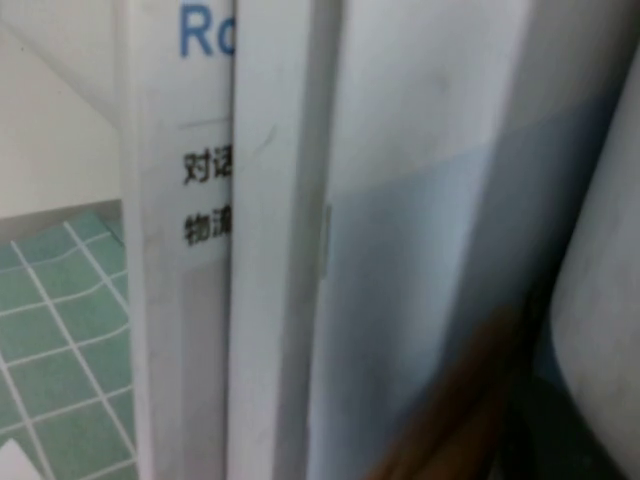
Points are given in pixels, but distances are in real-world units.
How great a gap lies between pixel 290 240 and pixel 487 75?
0.041 meters

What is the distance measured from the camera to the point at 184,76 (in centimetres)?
9.5

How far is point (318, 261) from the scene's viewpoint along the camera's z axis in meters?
0.108

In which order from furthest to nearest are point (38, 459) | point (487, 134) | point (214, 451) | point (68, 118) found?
point (68, 118) > point (38, 459) > point (214, 451) > point (487, 134)

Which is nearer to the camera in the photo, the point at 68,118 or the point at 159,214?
the point at 159,214

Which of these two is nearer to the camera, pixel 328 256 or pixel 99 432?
pixel 328 256

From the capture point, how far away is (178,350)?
119mm

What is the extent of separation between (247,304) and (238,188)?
24 millimetres

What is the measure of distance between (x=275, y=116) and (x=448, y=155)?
2.8cm

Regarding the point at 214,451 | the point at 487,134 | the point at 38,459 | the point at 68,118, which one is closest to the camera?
the point at 487,134

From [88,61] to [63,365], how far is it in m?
0.524

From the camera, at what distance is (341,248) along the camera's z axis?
10.5 cm

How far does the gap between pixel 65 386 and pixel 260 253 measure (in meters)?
0.347

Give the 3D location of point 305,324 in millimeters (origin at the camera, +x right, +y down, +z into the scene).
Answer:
(-1, 15, 114)

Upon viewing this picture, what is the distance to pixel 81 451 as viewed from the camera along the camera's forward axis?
36.8 cm

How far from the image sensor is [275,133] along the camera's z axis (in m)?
0.099

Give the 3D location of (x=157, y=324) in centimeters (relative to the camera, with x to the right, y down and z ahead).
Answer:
(-2.9, 1.4, 11.3)

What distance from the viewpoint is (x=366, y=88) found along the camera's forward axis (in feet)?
0.299

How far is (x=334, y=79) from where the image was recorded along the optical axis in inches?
3.62

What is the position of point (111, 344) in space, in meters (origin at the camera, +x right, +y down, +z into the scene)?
(-0.147, 0.072, 0.445)

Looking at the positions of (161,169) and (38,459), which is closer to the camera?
(161,169)

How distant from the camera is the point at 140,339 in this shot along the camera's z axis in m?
0.114

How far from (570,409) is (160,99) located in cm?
8.1
